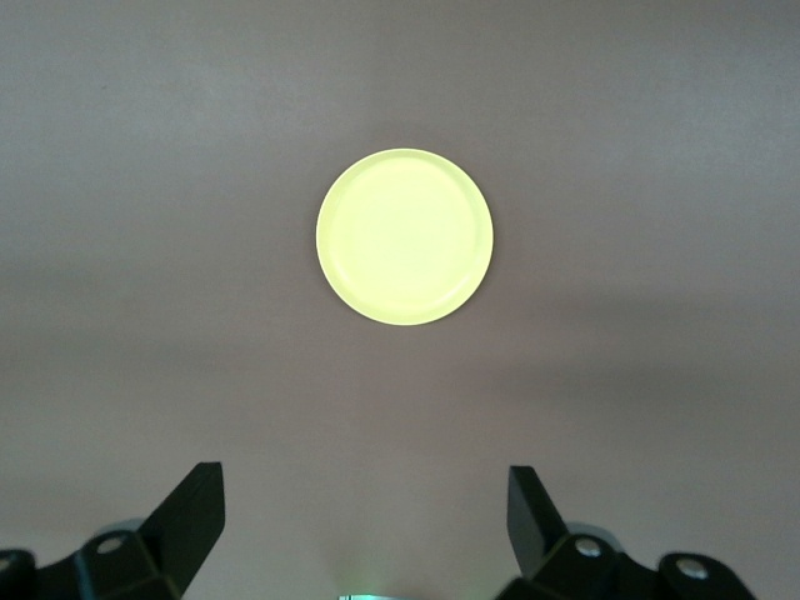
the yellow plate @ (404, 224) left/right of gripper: Right.
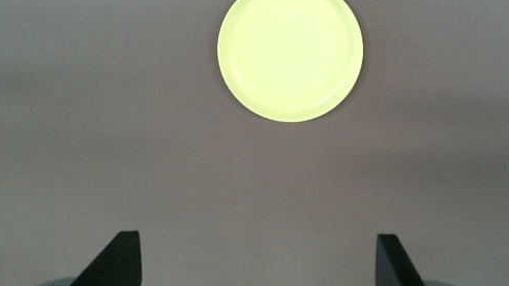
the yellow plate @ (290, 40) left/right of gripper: Right.
